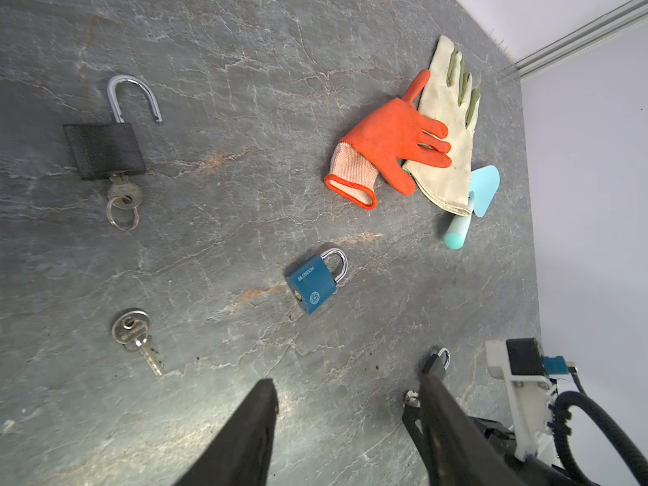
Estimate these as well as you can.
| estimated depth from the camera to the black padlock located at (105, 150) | 6.7 inches |
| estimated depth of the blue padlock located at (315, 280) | 9.4 inches |
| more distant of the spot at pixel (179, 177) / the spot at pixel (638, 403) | the spot at pixel (638, 403) |
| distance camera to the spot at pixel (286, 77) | 10.0 inches |
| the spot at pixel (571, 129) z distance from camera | 22.5 inches |
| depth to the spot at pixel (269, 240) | 9.2 inches |
